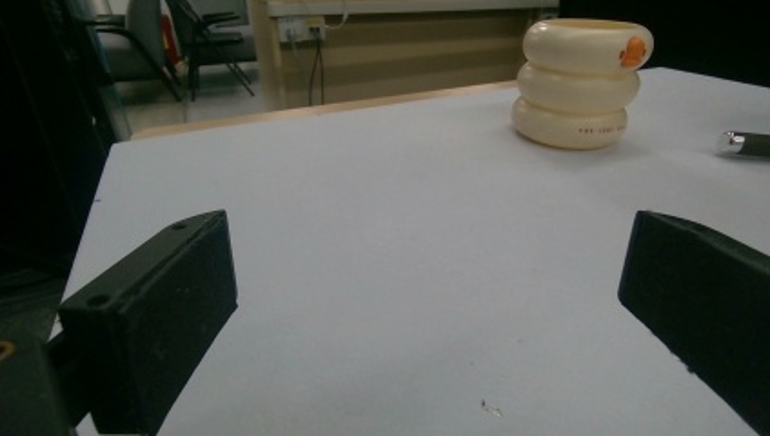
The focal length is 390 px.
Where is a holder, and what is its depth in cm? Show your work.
Location: (576, 89)
Edge pixels: (519, 72), (636, 92)
Apparent span = √((636 - 519)² + (92 - 72)²) = 119 px
Real span ≈ 9.6 cm
Depth = focal length · real span / apparent span = 390 · 9.6 / 119 = 31.5 cm
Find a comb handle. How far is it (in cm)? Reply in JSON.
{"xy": [740, 142], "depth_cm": 32.6}
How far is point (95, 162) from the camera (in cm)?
118.8
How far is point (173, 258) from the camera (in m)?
0.07
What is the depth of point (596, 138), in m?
0.34
